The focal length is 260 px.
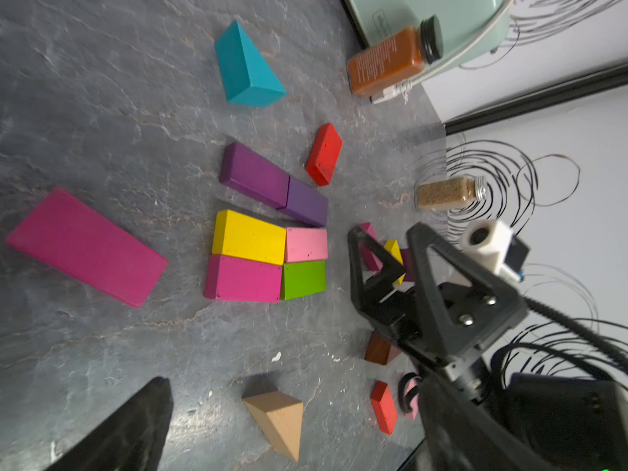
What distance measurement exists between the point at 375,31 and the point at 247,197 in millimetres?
305

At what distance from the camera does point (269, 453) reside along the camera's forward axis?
21.5 cm

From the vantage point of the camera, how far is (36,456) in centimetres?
10.8

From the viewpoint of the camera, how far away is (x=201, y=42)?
188 millimetres

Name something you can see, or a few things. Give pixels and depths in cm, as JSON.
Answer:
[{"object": "painted red brick", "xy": [324, 154], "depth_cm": 28.1}, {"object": "yellow brick", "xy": [248, 236], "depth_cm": 19.4}, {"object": "loose magenta brick", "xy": [84, 245], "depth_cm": 11.6}, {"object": "teal wedge", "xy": [245, 66], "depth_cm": 18.4}]

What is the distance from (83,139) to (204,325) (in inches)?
4.90

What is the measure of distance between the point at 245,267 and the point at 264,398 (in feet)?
0.324

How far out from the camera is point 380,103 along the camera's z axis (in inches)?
17.50

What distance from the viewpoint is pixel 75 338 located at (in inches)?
4.77

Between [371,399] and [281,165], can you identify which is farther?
[371,399]

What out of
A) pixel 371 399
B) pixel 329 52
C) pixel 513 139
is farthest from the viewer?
pixel 513 139

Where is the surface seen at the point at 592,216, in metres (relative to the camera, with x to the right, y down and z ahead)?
(0.624, -0.041, 0.649)

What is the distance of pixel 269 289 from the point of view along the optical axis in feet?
0.676

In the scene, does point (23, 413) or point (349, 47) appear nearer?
point (23, 413)

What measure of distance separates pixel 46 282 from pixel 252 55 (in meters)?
0.180

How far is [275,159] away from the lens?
24.2 centimetres

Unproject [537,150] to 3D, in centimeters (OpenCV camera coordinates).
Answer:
(57.1, -20.5, 73.0)

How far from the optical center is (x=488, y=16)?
331 mm
